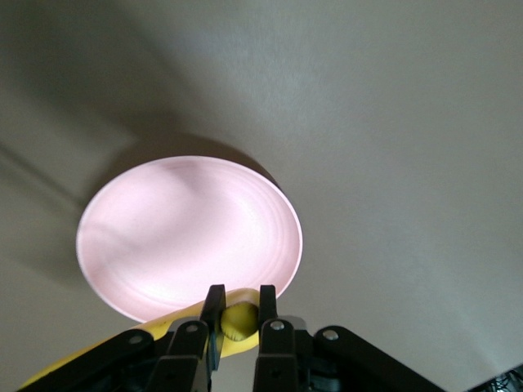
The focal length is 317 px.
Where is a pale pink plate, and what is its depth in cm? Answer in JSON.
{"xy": [189, 232], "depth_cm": 29.2}
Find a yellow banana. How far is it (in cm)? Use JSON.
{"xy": [244, 321], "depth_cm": 14.0}
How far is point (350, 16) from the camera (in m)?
0.234
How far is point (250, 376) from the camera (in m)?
0.422
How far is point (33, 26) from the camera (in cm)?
20.8
